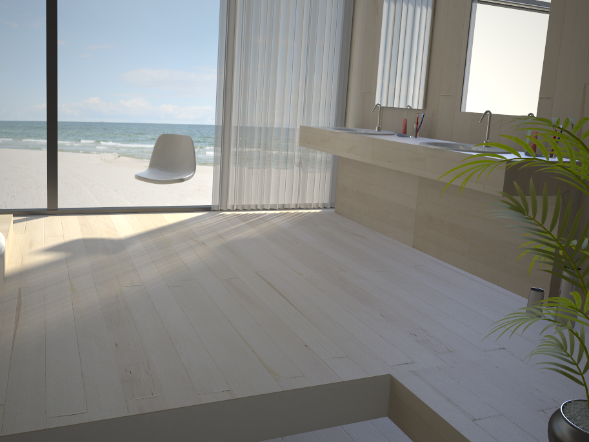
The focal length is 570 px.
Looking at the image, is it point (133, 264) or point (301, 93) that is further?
point (301, 93)

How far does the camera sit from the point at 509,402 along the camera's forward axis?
6.71 feet

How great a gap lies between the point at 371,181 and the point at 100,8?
11.4 m

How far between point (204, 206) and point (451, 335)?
110 inches

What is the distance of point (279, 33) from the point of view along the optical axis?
4.72 meters

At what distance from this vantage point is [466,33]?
3.69 metres

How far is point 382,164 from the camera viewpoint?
3.70 meters

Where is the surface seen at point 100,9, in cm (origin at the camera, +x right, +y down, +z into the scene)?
(-467, -508, 1342)

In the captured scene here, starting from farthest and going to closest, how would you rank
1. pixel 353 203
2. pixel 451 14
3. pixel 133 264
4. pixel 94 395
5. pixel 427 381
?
1. pixel 353 203
2. pixel 451 14
3. pixel 133 264
4. pixel 427 381
5. pixel 94 395

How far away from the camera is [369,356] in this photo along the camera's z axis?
7.65 feet

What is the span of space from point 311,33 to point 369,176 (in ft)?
4.46

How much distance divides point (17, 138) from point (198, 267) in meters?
11.9

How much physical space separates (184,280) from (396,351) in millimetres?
1255

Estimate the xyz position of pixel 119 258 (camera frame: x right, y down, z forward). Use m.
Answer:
(-1.04, 0.22, 3.41)

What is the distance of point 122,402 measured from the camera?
188 cm

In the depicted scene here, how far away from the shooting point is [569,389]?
217 centimetres

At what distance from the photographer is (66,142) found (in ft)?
45.4

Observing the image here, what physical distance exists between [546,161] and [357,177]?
3288mm

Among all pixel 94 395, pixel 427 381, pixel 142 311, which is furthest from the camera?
pixel 142 311

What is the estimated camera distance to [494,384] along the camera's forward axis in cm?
216

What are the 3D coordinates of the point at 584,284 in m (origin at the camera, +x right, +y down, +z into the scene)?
(0.77, 0.17, 1.53)

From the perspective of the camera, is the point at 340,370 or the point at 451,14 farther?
the point at 451,14

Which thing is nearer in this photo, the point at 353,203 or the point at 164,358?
the point at 164,358
